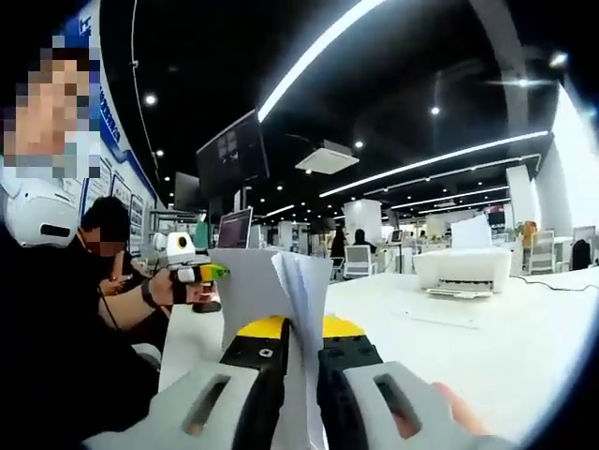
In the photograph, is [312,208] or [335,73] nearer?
[335,73]

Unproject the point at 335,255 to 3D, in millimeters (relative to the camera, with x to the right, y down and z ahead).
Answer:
(708, 559, 3879)

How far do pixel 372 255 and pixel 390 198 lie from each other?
10.902ft

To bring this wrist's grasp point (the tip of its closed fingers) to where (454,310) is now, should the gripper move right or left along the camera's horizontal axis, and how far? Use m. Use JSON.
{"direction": "right", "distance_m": 0.424}

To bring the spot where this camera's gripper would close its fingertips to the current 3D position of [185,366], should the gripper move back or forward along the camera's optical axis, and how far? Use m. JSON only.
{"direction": "forward", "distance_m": 0.106}

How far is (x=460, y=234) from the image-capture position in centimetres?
73.9

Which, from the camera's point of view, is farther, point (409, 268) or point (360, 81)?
point (409, 268)

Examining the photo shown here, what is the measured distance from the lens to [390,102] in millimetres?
2236

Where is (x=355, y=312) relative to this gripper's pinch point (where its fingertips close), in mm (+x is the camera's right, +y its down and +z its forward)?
(154, 200, 409)

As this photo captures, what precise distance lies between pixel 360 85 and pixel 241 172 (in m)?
2.19

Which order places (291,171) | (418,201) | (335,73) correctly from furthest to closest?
(418,201)
(291,171)
(335,73)

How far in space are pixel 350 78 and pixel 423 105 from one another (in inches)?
50.15

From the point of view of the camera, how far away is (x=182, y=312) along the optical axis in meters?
0.49

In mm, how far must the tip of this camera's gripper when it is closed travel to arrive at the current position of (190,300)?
342

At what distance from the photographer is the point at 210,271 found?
0.29m

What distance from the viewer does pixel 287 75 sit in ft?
5.00

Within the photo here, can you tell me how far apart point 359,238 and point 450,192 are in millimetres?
4358

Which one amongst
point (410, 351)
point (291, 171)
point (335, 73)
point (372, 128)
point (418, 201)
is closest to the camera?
point (410, 351)

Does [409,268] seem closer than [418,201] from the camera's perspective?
Yes

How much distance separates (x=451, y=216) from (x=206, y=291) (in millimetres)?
6705

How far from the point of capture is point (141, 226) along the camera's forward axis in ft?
10.82

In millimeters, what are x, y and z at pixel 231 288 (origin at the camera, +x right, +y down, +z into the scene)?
(-108, 96, 289)

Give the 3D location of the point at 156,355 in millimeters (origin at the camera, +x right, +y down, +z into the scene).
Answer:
(-394, 352, 344)

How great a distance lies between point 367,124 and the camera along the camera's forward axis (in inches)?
111.74

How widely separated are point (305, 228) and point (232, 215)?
452.8cm

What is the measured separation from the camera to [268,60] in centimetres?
159.4

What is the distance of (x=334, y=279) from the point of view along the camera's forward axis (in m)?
4.05
